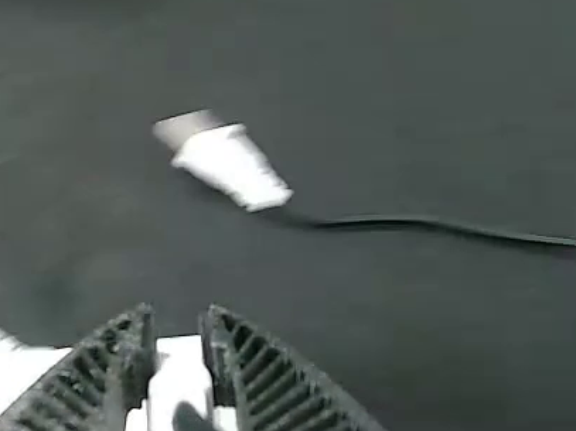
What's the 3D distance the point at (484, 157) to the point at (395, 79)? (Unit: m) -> Estimated: 0.05 m.
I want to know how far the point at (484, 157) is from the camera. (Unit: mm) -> Approximately 283 mm.
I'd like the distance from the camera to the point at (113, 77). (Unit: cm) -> It's about 28 cm away.
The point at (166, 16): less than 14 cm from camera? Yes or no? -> No
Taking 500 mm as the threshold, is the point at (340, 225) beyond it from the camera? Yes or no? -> No
